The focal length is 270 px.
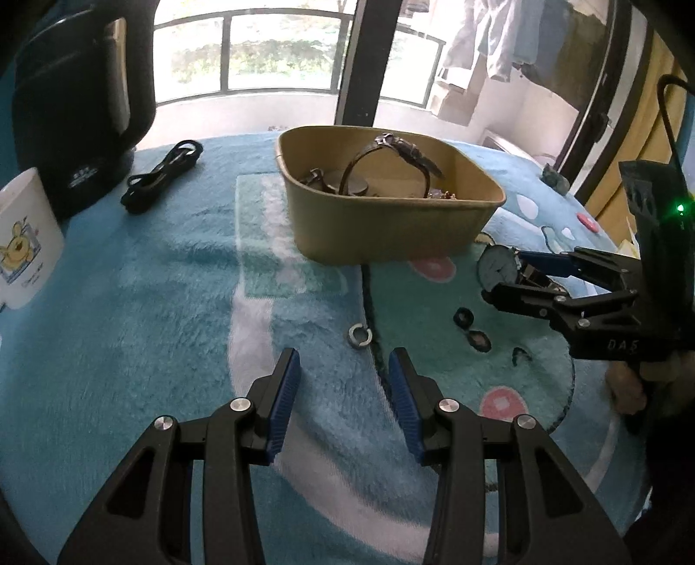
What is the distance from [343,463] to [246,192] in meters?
0.203

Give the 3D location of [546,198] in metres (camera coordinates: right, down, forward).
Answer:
(0.316, -0.134, 0.314)

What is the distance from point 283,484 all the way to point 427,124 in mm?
2143

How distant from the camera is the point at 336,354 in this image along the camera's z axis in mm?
127

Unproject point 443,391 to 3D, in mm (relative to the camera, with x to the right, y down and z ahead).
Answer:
(51, 54, 121)

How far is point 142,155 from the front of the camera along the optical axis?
0.239m

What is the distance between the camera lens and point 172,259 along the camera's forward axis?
0.146 m

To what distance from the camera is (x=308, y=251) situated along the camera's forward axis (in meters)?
0.161

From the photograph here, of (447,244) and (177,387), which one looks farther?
(447,244)

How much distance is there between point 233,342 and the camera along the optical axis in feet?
0.398

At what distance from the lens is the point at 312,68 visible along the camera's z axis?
129.0 cm

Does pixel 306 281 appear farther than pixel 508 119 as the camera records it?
No

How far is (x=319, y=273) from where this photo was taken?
0.516 ft

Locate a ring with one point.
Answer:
(359, 336)

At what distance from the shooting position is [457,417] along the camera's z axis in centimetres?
7.0

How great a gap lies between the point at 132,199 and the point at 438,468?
0.884 ft

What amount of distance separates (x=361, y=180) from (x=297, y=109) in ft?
5.284
